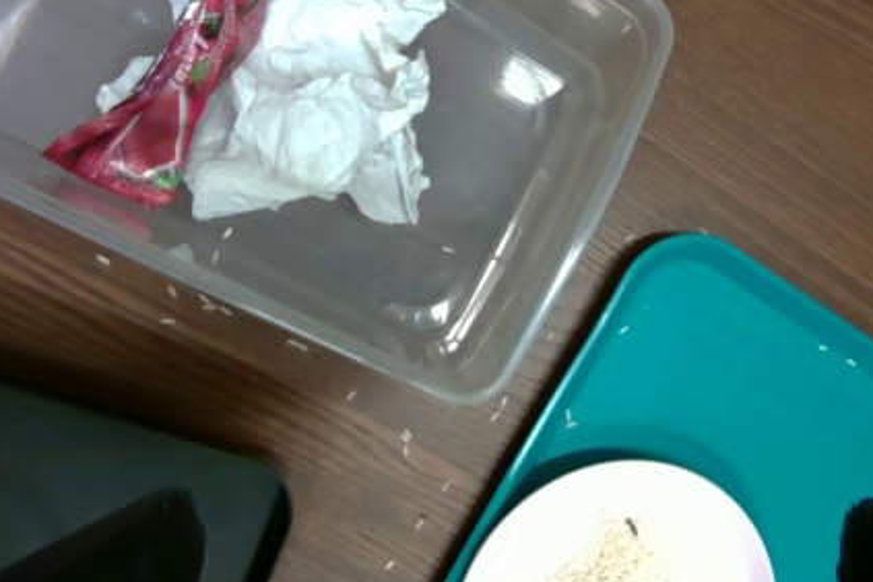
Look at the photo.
Which gripper side, right or left, should face away from the red wrapper for a sideways push, as the camera sees it?
=> right
Swinging the camera to the left, is the white round plate seen at x=653, y=492 lost from view later or earlier than the middle of the current shot?
=> earlier
Of two statements, 'the white round plate seen at x=653, y=492 is left of the centre' and 'the white round plate seen at x=653, y=492 is right of the centre', which is false, the second or the first?
=> the first
